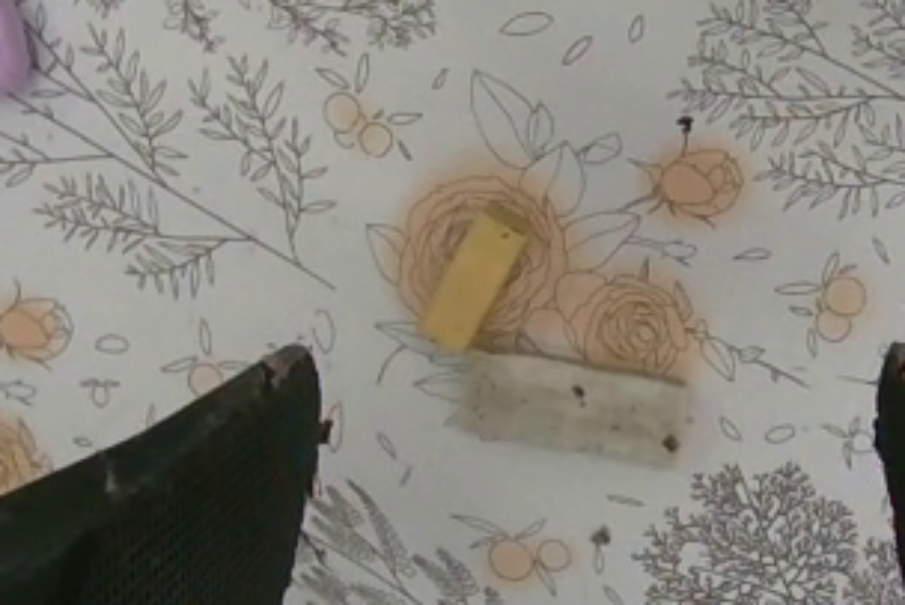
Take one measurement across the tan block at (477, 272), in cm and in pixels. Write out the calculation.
Real span ≈ 3.4 cm
Opposite edges: (440, 344), (508, 215)
Span in the image = √((508 − 440)² + (344 − 215)²) = 146 px
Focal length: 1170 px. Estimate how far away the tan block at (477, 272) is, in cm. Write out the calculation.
Distance from the camera = focal length × real span / span in the image = 1170 × 3.4 / 146 = 27.2 cm
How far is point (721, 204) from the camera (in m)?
0.282
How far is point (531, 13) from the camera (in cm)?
27.8
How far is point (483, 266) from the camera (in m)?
0.265
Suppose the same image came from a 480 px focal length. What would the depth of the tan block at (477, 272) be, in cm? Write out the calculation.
Distance from the camera = focal length × real span / span in the image = 480 × 3.4 / 146 = 11.2 cm
